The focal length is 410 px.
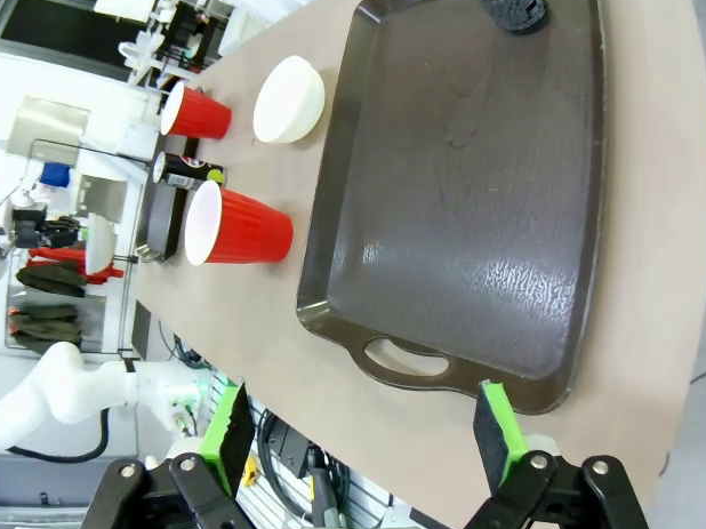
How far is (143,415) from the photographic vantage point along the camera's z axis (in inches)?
154.70

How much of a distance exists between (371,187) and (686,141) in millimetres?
283

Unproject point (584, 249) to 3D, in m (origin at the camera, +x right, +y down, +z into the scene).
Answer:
(0.153, -0.011, 0.246)

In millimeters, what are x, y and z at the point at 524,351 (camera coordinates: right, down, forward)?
(120, 60, 269)

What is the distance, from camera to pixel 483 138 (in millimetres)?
314

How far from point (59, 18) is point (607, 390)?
530.4 centimetres

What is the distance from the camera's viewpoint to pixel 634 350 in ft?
0.699

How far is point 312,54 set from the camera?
53.0cm

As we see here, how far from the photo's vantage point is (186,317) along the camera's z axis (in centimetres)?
73.4

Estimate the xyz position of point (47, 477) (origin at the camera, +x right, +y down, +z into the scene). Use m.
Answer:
(-3.375, 2.303, 3.231)

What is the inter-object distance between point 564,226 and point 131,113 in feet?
16.046

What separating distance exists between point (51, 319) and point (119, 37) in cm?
317.4

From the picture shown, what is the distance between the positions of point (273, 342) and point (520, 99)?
1.265 ft

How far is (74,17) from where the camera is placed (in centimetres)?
327.2

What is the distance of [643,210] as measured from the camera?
218 mm

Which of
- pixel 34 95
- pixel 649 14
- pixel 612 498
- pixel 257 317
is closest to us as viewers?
pixel 612 498

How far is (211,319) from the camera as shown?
25.54 inches

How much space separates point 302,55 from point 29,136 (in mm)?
4516

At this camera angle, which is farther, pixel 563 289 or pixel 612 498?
pixel 563 289

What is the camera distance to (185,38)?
9.219ft

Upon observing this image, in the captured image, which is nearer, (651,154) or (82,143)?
(651,154)

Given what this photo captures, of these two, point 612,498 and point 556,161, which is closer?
point 612,498

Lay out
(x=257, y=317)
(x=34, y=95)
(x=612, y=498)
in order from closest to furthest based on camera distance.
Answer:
(x=612, y=498)
(x=257, y=317)
(x=34, y=95)
